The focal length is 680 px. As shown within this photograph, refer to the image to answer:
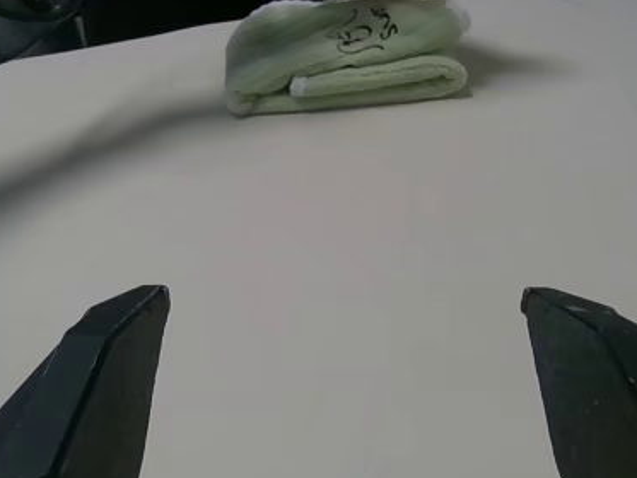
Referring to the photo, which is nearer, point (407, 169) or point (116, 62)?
point (407, 169)

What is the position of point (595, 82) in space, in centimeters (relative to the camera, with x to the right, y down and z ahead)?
(19.7, -11.2, 49.7)

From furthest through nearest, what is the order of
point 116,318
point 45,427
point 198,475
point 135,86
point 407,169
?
point 135,86 > point 407,169 > point 198,475 > point 116,318 > point 45,427

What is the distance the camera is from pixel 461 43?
58.6 centimetres

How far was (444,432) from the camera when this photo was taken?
231 mm

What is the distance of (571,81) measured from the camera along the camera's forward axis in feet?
1.65

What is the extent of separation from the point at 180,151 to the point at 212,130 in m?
0.04

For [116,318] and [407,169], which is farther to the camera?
[407,169]

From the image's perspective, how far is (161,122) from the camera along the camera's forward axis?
47.3 centimetres

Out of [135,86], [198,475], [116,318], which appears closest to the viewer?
[116,318]

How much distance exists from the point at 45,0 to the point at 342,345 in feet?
1.05

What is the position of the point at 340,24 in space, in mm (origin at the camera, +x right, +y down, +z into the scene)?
(15, -154, 488)

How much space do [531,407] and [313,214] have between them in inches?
6.25

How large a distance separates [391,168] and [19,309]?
0.22 meters

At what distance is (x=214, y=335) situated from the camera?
0.28m

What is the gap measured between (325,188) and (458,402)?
17.1cm

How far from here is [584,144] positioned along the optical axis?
0.41 meters

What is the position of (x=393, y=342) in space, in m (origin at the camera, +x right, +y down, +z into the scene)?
(0.029, 0.041, 0.270)

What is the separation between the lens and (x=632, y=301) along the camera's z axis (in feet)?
0.94

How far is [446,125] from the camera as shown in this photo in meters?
0.45

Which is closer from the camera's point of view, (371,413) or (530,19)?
(371,413)

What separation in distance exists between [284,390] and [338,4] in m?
0.33

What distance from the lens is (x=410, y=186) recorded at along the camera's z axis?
0.38m
